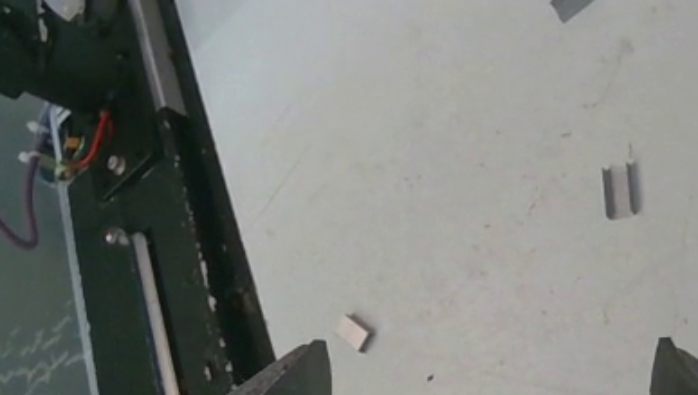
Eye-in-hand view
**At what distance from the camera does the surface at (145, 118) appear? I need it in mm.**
approximately 628mm

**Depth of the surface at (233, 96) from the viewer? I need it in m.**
approximately 0.582m

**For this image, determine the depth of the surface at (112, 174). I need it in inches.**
approximately 25.0in

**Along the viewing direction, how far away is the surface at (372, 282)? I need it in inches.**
approximately 17.6in

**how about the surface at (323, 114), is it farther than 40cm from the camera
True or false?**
true

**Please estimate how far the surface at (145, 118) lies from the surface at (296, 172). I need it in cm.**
approximately 16.7cm

